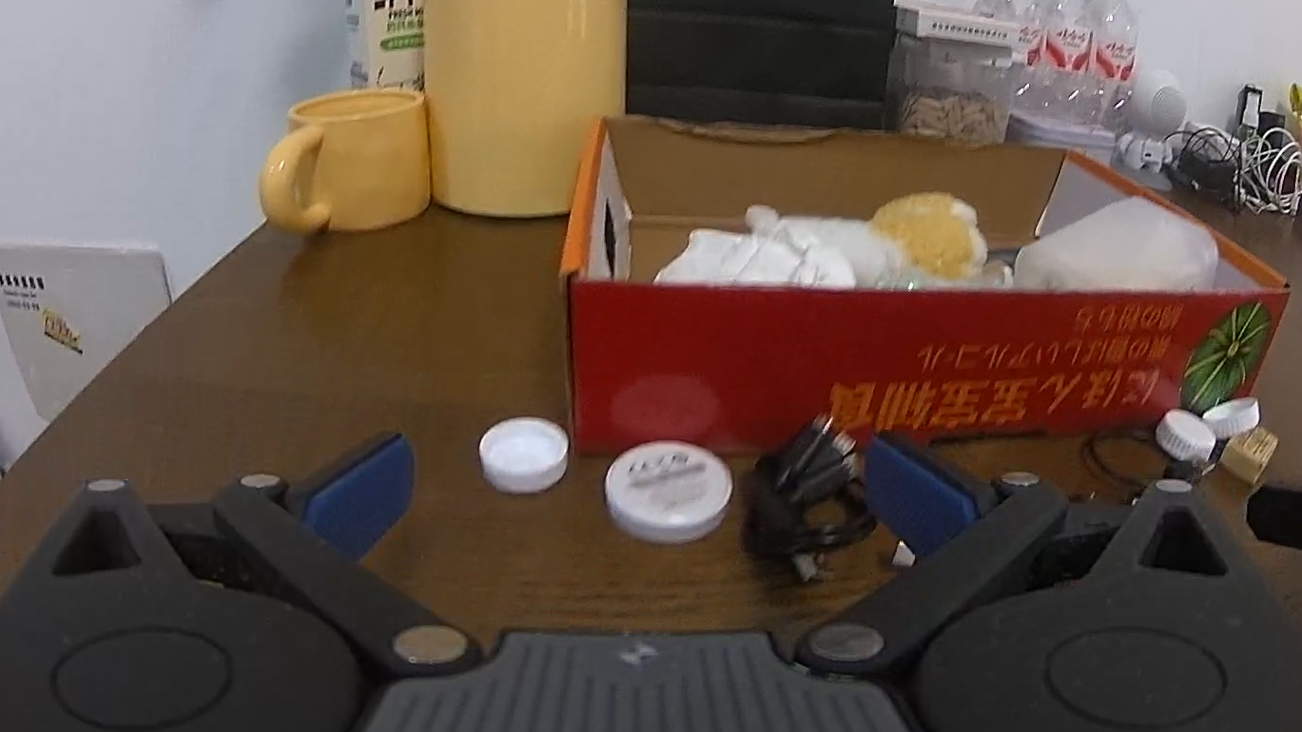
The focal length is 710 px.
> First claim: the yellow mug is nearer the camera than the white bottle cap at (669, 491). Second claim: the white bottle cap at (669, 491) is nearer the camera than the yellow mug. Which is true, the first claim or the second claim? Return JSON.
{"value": "the second claim"}
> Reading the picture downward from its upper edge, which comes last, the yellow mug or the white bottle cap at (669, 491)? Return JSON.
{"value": "the white bottle cap"}
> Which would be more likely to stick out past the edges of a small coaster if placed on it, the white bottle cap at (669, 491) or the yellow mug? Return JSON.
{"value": "the yellow mug"}
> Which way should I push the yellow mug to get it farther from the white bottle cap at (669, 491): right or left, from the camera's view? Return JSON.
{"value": "left"}
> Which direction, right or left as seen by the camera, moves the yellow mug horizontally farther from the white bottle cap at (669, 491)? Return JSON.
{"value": "left"}
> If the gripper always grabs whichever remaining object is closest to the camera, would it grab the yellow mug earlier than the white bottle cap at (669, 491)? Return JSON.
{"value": "no"}
